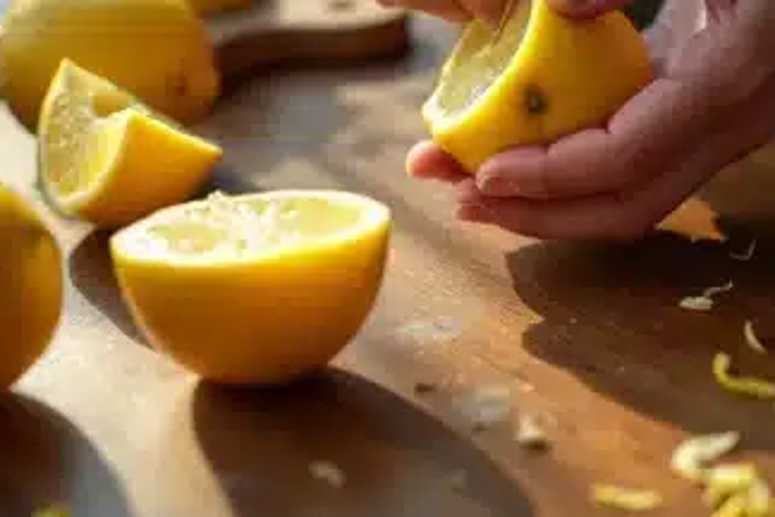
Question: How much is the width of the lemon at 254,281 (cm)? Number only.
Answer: 7.2

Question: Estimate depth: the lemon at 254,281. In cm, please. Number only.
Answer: 72.4

